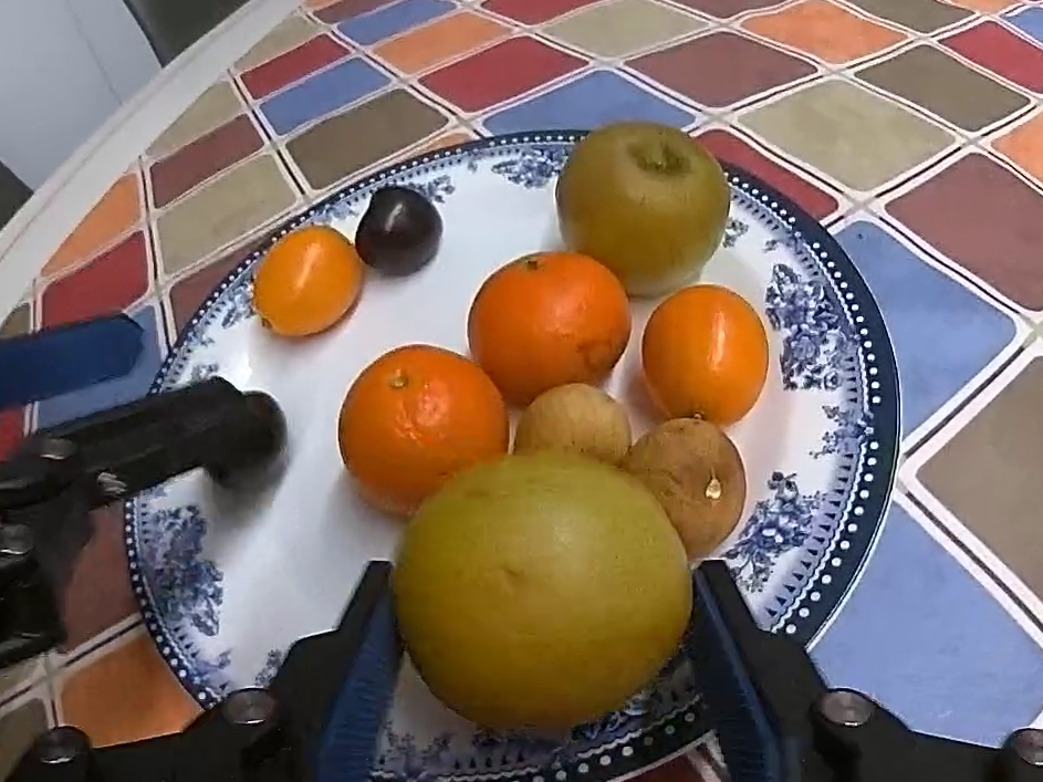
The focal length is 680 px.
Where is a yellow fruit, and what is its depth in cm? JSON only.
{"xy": [544, 572], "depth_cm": 9.3}
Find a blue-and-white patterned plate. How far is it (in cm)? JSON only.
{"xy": [231, 577], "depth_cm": 15.6}
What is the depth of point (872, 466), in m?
0.137
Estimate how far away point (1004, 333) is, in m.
0.168
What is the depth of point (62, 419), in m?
0.221
